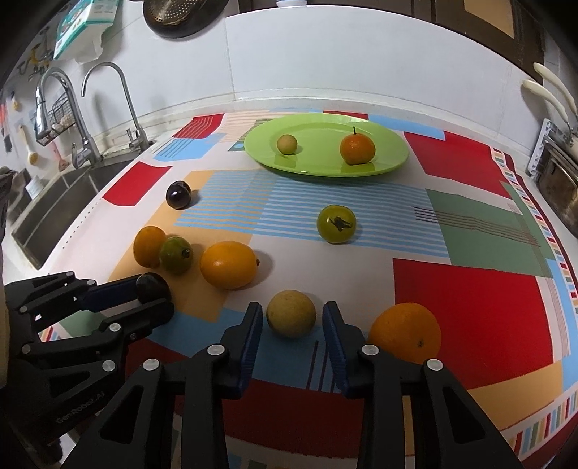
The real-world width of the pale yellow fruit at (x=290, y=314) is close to 2.7cm.
